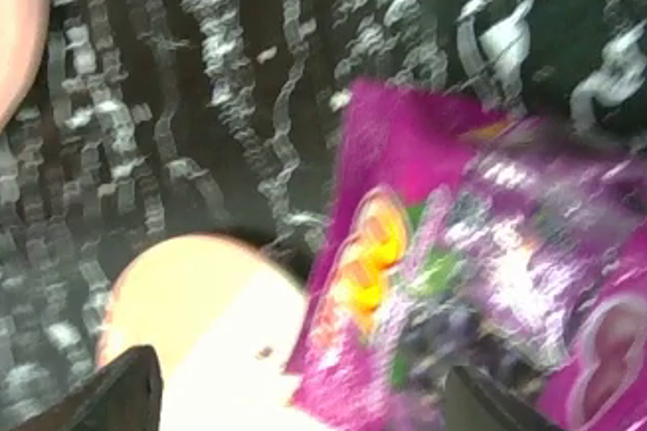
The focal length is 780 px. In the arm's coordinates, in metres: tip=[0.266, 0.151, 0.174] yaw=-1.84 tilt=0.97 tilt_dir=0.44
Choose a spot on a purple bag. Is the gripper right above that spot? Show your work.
Purple bag: at (608, 279)
Where the gripper would land: (538, 297)
Error right in the image ≈ 0.020 m
Error up in the image ≈ 0.009 m
Image right, in the arm's axes = (cos(yaw), sin(yaw)) = (cos(-1.84), sin(-1.84)) = (-0.266, -0.964)
Image up, in the arm's axes = (-sin(yaw), cos(yaw)) = (0.964, -0.266)
Move = error right × image right + error up × image up = 0.020 × (-0.266, -0.964) + 0.009 × (0.964, -0.266) = (0.003, -0.022) m
Target = tip + move = (0.266, 0.151) + (0.003, -0.022) = (0.269, 0.129) m
Length of the move = √(0.003² + (-0.022)²) = 0.022 m
Lined up (within 0.02 m)? 0.022 ≥ 0.02, so no
